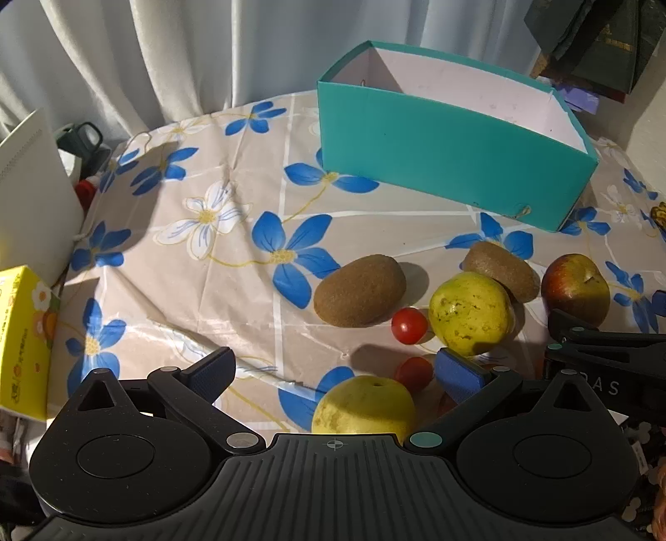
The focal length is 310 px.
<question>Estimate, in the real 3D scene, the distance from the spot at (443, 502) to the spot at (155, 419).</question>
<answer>6.6 centimetres</answer>
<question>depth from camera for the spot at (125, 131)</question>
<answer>41.2 centimetres</answer>
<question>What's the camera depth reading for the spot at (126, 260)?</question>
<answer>28.0 centimetres</answer>
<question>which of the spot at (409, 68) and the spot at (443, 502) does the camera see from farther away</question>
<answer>The spot at (409, 68)</answer>
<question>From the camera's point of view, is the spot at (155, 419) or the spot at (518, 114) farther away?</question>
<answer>The spot at (518, 114)</answer>
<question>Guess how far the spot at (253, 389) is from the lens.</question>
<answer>21.1 centimetres</answer>
